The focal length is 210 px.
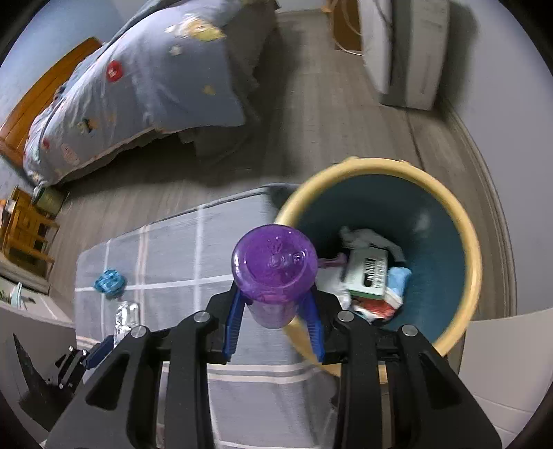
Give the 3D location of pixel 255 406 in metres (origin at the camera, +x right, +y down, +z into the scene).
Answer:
(-0.021, 0.215, 0.185)

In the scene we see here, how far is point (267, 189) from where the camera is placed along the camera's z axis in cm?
30.7

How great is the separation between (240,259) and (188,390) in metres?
0.06

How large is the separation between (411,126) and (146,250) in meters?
0.84

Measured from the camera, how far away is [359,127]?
2.007 ft

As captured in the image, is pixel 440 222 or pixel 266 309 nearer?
pixel 266 309

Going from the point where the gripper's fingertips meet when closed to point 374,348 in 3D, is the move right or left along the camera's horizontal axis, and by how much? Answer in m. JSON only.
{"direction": "right", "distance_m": 0.033}

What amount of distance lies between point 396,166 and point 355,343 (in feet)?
0.80

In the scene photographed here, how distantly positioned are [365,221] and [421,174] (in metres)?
0.15

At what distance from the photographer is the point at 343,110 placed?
0.66 metres

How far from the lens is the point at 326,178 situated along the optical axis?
0.25 metres

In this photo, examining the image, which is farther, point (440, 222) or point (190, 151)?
point (190, 151)

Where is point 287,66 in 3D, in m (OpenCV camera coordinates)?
(0.070, -0.846, 0.894)

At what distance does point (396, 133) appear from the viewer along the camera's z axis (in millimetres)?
571

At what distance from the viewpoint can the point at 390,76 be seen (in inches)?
20.16

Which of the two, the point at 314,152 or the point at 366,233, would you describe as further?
the point at 314,152

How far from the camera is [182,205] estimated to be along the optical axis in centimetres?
64.4

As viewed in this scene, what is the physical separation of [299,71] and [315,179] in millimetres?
932

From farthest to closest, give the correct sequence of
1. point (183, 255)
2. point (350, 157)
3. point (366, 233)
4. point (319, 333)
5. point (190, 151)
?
point (190, 151) > point (350, 157) > point (366, 233) > point (183, 255) > point (319, 333)

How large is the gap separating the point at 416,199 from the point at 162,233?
0.39 meters

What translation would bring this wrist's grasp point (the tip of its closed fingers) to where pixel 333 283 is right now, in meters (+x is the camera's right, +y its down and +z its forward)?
(0.098, 0.058, 0.205)

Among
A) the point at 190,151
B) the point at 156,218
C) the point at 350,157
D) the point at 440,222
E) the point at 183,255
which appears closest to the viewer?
the point at 440,222

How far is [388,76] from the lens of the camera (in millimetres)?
518

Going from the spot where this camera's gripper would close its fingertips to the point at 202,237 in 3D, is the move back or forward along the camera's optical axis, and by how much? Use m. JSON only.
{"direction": "forward", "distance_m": 0.167}

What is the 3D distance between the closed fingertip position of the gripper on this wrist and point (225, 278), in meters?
0.15

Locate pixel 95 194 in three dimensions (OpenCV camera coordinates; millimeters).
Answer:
(-985, -176, 863)

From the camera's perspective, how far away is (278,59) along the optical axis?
3.151ft
